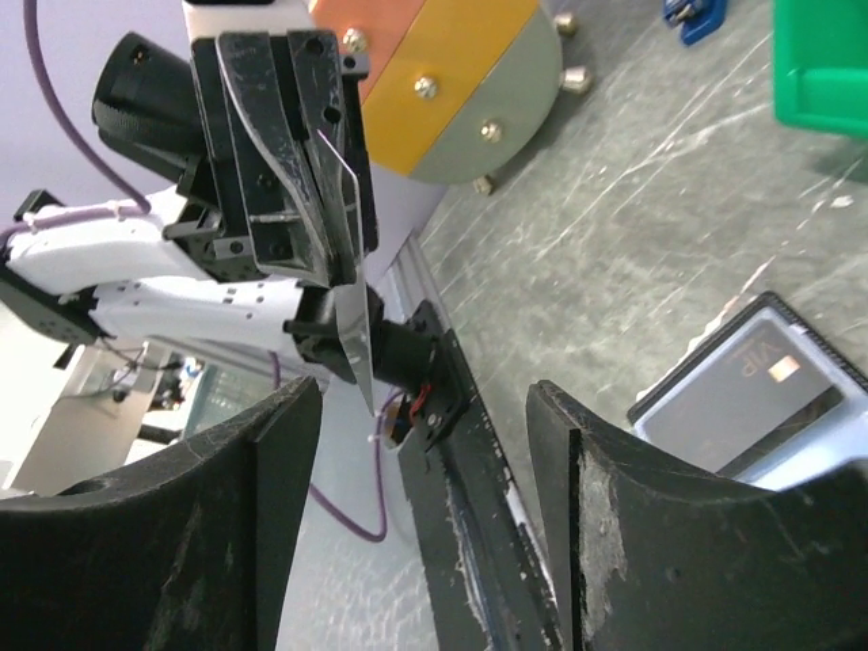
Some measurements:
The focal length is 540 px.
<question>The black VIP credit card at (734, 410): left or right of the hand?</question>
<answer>Right</answer>
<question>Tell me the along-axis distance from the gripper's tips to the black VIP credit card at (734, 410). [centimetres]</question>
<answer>About 4.9 centimetres</answer>
